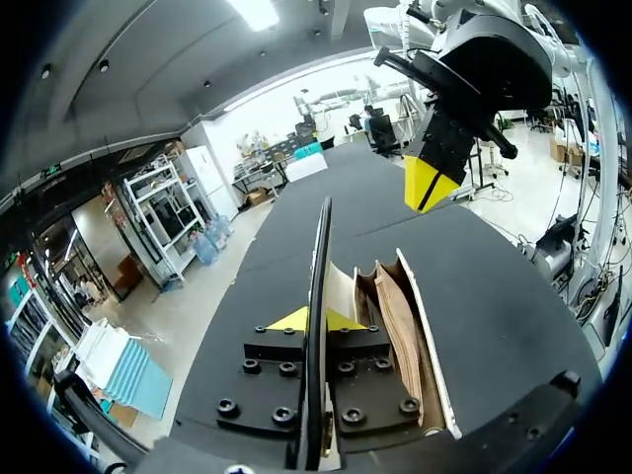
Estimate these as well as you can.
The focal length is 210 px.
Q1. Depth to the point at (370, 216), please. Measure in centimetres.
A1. 60.3

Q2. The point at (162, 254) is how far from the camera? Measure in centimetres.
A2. 256.9

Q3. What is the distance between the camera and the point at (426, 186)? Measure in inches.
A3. 5.4

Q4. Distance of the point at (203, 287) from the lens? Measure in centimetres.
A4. 248.2

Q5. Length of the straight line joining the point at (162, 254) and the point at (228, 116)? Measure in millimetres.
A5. 4598

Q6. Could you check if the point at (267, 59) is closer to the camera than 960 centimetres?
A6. Yes.

